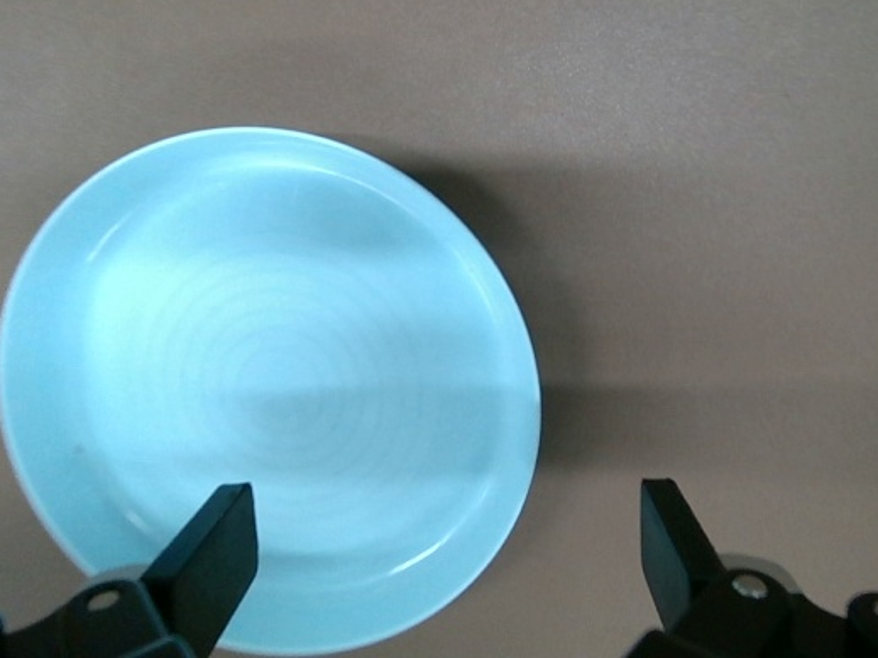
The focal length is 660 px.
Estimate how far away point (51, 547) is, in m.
0.257
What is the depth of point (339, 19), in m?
0.217
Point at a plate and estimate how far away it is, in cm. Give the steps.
Location: (269, 388)
Endpoints: (24, 255), (516, 519)
Apparent size = √((516 − 24)² + (519 − 255)²) = 558 px
Physical size ≈ 19.1 cm
Depth = focal length × physical size / apparent size = 660 × 19.1 / 558 = 22.6 cm
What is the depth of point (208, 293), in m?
0.235
